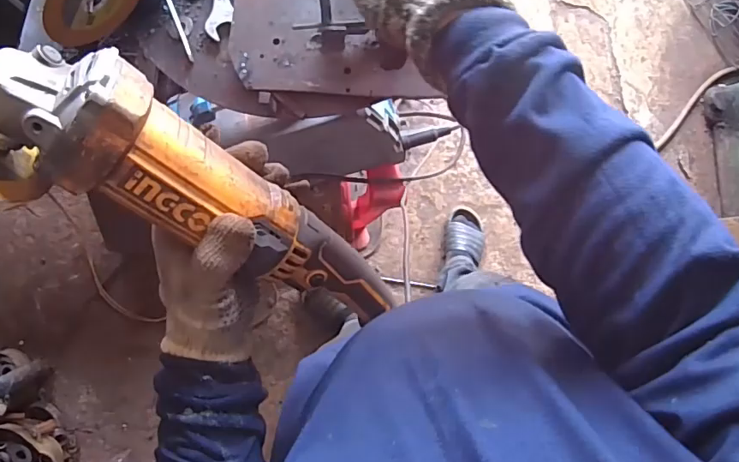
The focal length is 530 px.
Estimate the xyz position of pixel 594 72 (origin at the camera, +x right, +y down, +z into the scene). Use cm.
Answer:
(66.5, -46.2, 140.4)

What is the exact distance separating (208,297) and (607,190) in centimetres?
23.7

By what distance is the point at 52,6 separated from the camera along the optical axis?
368 millimetres

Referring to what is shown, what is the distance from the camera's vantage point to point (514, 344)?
31.2cm

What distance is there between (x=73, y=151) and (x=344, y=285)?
0.742 ft

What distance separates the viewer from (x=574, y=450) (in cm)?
21.5

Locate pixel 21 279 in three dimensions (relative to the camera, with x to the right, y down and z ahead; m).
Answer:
(-0.986, 0.138, 1.258)

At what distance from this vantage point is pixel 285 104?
0.52m

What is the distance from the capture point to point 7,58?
9.00 inches

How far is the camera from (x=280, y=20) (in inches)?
20.00

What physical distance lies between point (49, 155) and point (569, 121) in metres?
0.27

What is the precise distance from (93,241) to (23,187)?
1.18 meters

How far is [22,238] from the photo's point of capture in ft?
4.19

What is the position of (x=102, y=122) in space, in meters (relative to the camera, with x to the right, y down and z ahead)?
(-0.136, -0.056, 0.240)

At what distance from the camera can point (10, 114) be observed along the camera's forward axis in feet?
0.73

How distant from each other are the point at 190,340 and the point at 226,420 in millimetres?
65

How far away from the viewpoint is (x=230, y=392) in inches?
14.01
